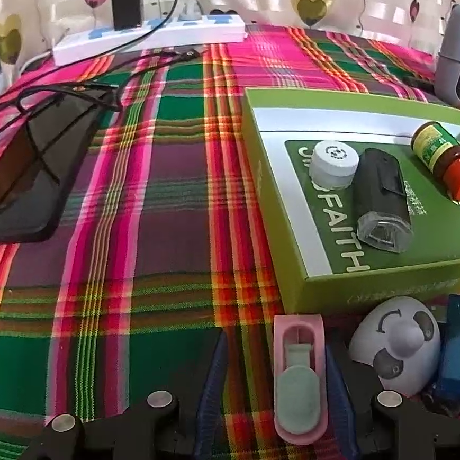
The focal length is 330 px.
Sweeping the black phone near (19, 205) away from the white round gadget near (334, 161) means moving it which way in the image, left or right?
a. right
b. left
b
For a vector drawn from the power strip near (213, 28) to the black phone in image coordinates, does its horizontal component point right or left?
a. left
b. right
a
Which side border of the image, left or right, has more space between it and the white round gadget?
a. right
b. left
b
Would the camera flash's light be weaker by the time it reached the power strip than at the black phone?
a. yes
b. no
a
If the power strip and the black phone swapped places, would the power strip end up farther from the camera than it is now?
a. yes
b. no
b
